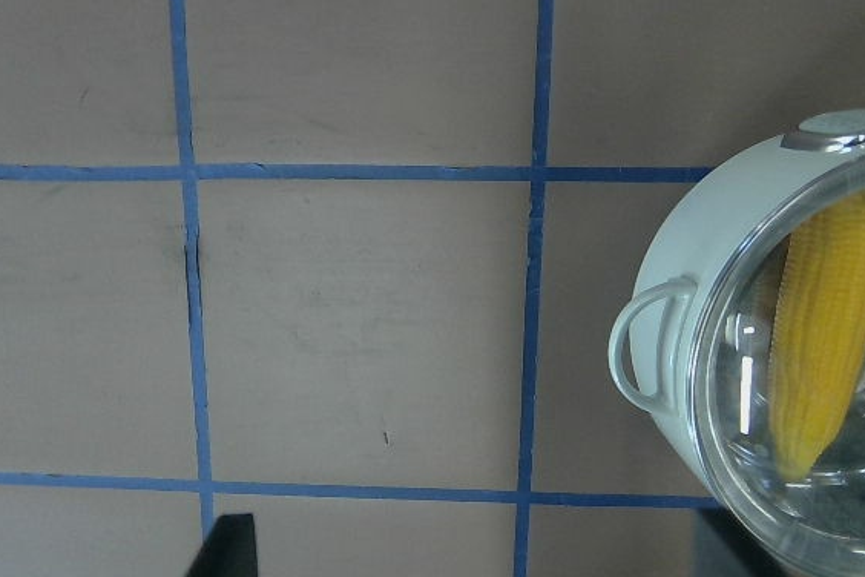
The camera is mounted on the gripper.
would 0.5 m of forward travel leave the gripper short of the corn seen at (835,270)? No
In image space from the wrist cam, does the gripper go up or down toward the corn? Up
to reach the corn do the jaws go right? Yes
